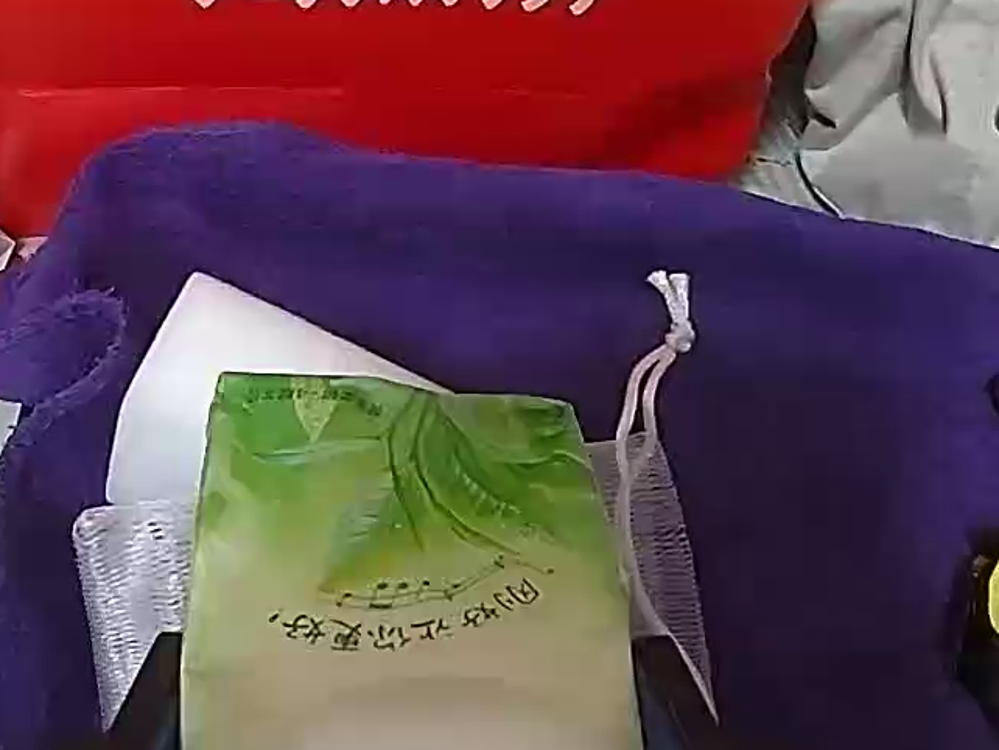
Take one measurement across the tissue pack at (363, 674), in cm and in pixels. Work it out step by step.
Physical span ≈ 5.2 cm
Endpoints: (180, 664), (634, 690)
Apparent span = √((634 - 180)² + (690 - 664)²) = 455 px
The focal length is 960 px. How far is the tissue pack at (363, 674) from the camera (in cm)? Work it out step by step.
Depth = focal length × physical span / apparent span = 960 × 5.2 / 455 = 11.0 cm
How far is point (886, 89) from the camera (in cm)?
26.7
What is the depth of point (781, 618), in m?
0.215
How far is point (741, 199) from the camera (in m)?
0.249
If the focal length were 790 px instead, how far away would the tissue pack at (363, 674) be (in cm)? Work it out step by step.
Depth = focal length × physical span / apparent span = 790 × 5.2 / 455 = 9.0 cm
